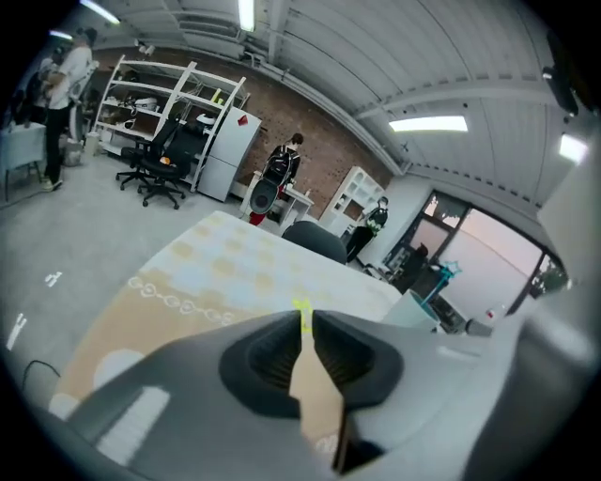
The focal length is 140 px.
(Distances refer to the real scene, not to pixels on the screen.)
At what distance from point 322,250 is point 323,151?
8.860 feet

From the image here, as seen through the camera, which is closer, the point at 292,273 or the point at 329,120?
the point at 292,273

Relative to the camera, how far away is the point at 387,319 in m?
0.207

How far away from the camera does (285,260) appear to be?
329mm

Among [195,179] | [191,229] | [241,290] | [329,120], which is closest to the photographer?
[241,290]

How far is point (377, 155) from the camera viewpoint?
2831 millimetres

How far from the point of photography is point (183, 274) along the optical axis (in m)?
0.155

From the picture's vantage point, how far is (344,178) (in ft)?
10.178

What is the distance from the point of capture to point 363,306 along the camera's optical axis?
0.334 metres

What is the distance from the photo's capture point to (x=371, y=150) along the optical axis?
2.890 m

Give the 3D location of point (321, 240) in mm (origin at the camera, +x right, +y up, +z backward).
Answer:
(100, -3, -869)

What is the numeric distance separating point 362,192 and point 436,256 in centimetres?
213.3

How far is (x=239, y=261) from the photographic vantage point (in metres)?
0.244

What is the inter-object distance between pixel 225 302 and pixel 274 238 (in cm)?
25.2

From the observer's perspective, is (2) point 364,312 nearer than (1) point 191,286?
No

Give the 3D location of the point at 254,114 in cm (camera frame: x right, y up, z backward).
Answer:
(-94.8, 237.9, -206.0)

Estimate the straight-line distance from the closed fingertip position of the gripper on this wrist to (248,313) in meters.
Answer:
0.113

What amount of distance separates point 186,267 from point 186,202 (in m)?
2.185

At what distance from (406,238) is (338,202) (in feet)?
5.977

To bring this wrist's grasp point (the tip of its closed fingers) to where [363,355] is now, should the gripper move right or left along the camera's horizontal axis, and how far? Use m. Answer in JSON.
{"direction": "right", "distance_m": 0.018}

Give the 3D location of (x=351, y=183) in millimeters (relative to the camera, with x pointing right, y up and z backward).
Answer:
(1040, 1280, -2985)

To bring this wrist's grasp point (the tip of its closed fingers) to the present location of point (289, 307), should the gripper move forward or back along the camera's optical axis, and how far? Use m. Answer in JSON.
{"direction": "forward", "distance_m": 0.108}

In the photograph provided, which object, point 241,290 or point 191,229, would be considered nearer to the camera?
point 241,290

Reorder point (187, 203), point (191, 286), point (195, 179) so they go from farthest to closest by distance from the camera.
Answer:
point (195, 179) → point (187, 203) → point (191, 286)

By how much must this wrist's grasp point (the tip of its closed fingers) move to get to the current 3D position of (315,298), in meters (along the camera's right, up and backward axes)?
(0.011, -0.062, -0.161)

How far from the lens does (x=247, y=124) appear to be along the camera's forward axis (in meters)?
1.712

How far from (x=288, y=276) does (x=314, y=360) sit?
0.534 ft
